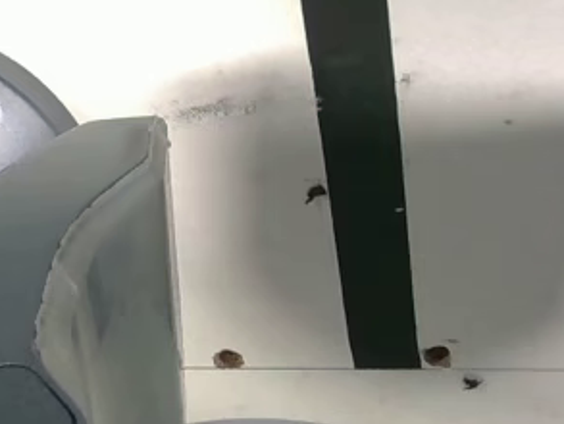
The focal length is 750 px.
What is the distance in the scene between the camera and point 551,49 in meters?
0.19

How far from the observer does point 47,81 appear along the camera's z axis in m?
0.20

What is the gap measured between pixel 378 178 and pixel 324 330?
0.182ft

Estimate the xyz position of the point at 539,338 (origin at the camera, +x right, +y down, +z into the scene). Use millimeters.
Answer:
(73, 36, 230)

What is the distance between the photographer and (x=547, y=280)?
22.0 cm

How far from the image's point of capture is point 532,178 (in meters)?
0.20

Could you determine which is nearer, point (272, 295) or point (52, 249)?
point (52, 249)

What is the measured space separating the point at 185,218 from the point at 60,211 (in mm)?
130

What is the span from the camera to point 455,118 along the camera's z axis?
197 millimetres

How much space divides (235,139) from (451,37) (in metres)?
0.06

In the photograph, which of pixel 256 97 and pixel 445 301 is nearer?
pixel 256 97

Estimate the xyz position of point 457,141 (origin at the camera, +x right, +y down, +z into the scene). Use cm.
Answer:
(4.4, -1.8, 20.0)

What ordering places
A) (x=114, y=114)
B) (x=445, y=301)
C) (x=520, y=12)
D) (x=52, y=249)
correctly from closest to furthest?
(x=52, y=249) < (x=520, y=12) < (x=114, y=114) < (x=445, y=301)

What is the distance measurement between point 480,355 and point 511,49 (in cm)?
9.5

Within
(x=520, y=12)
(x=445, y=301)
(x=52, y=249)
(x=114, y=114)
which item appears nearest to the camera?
(x=52, y=249)

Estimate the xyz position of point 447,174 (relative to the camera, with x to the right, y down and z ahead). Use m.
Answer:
(0.042, -0.010, 0.206)

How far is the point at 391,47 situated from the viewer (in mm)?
189

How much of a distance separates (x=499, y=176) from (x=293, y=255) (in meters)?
0.06

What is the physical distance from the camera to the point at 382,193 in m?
0.21

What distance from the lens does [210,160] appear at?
210 mm

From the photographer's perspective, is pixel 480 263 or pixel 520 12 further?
pixel 480 263

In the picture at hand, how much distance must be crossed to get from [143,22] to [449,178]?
0.294 ft

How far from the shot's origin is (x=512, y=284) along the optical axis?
0.22 meters
